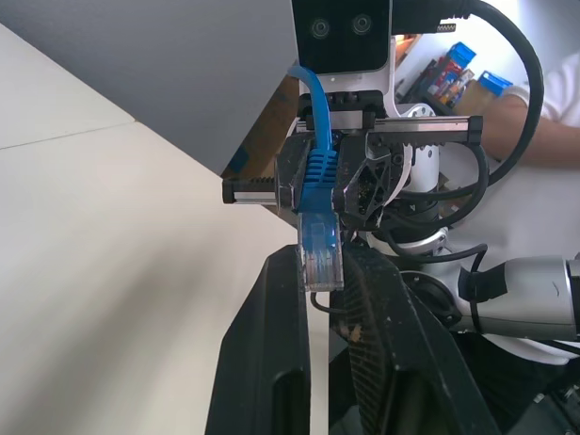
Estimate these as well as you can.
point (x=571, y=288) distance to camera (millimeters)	272
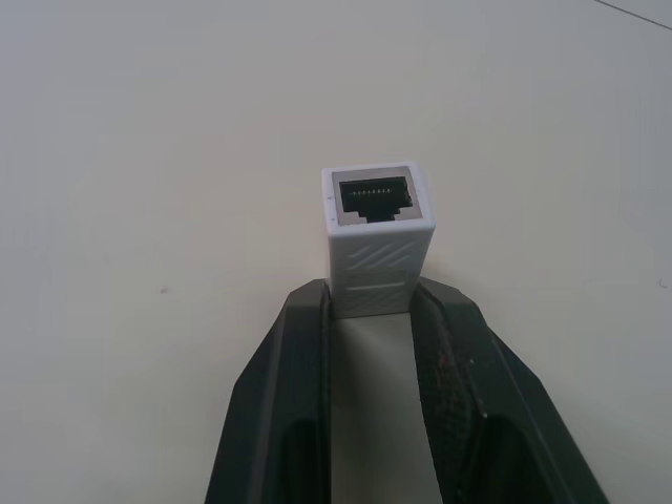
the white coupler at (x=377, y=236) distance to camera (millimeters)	76
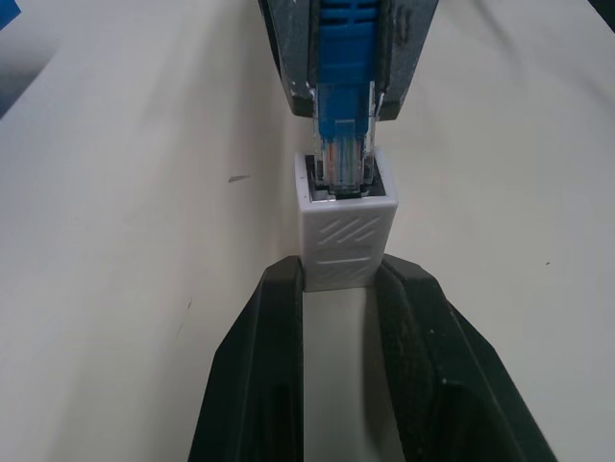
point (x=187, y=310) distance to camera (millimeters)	96
